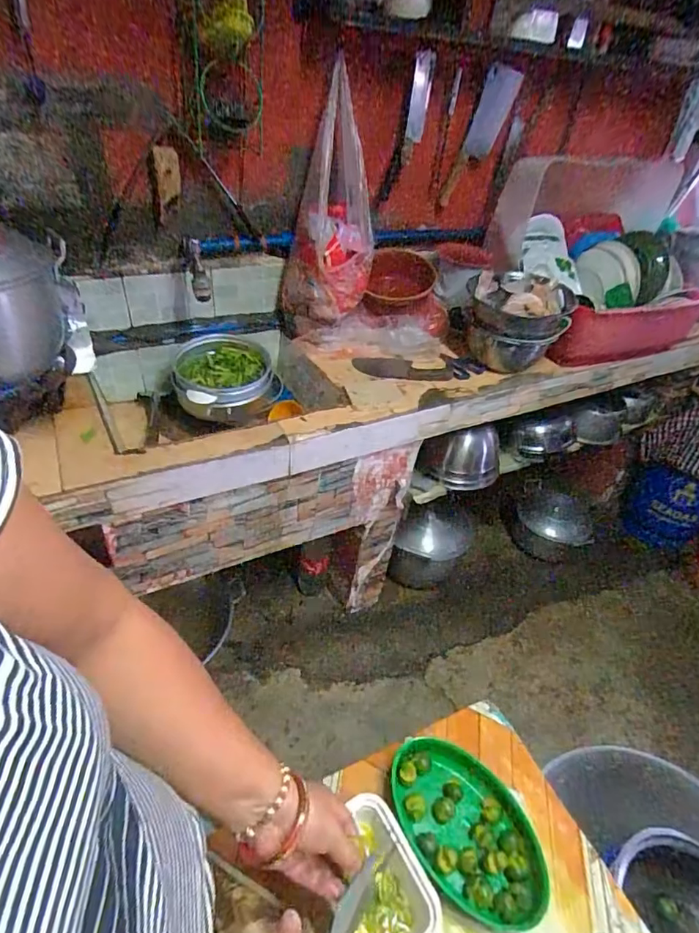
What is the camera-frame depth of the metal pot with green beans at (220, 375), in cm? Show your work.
Edges: (171, 381), (281, 382)
Real span across the view ≈ 26.6 cm
Apparent span = √((281 − 171)² + (382 − 381)²) = 110 px
Focal length ≈ 490 px
Depth = focal length × real span ÷ apparent span = 490 × 26.6 ÷ 110 = 118.5 cm
